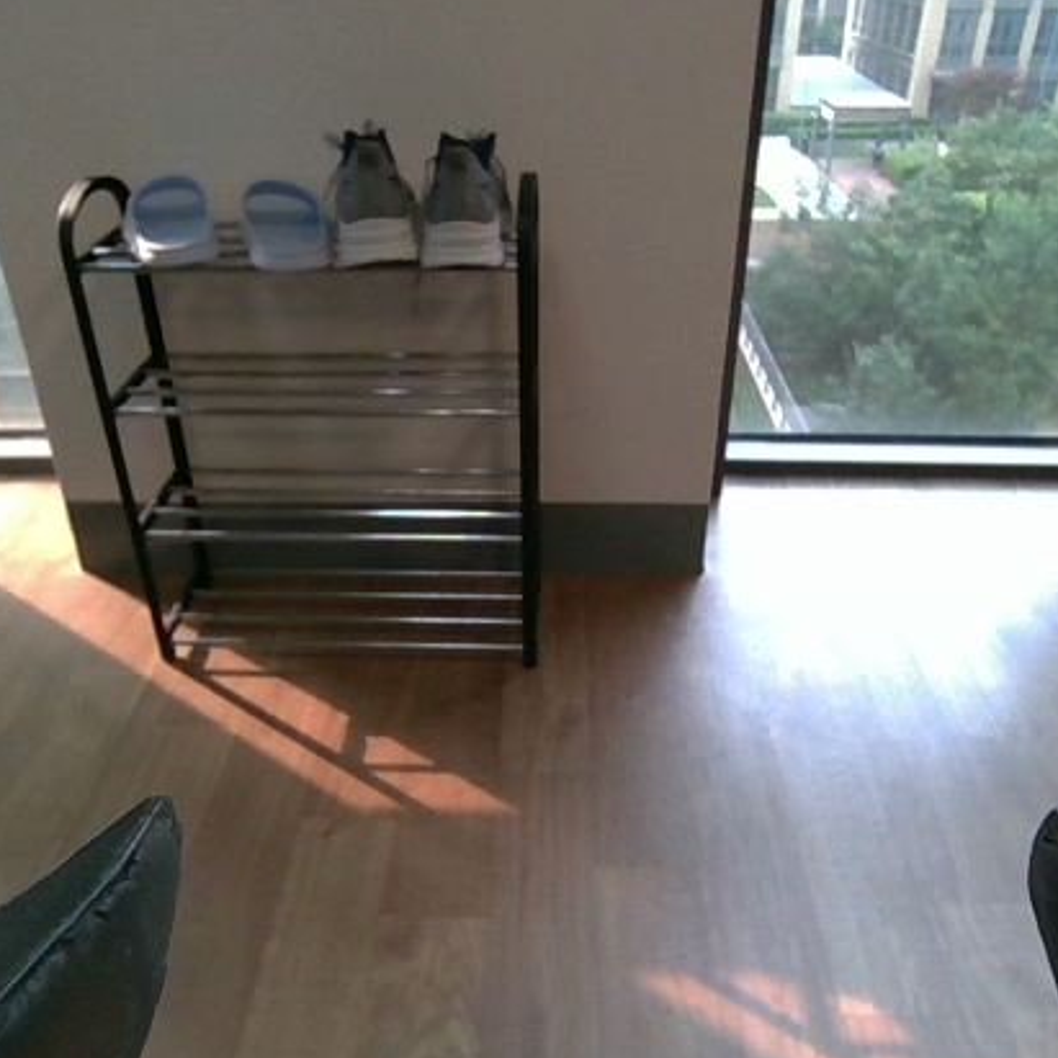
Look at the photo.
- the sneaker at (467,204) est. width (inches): 3
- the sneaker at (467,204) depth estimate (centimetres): 107
